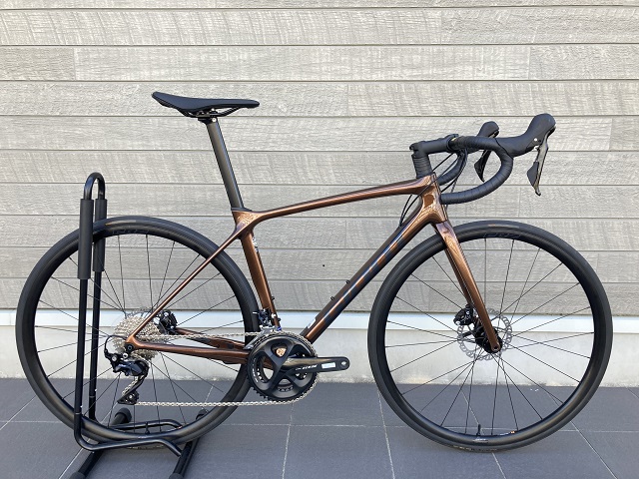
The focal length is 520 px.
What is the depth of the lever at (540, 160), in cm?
113.7
